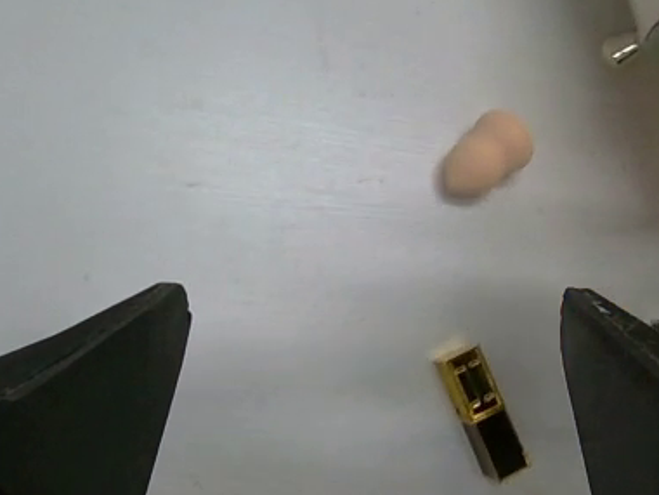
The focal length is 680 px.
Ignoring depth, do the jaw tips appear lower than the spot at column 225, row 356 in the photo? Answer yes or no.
no

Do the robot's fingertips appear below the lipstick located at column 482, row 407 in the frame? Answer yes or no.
no

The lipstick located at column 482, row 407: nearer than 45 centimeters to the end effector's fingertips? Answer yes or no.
yes

